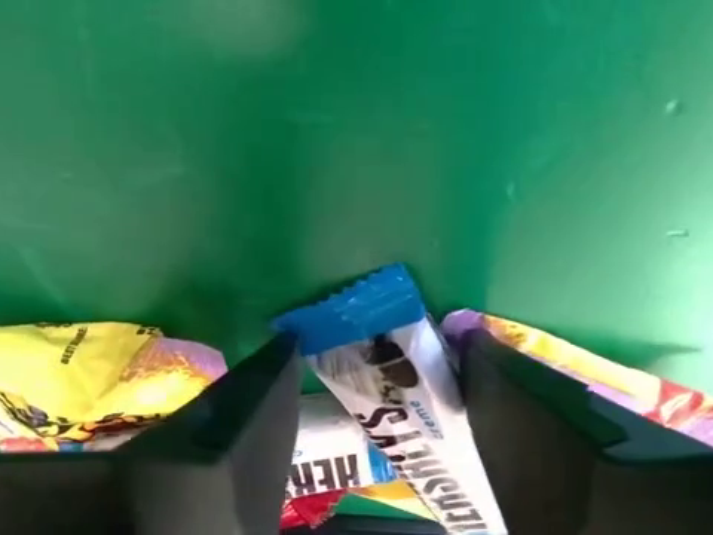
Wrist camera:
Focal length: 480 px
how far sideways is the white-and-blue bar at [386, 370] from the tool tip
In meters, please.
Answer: left 0.002
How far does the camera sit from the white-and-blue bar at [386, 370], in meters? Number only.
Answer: 0.095
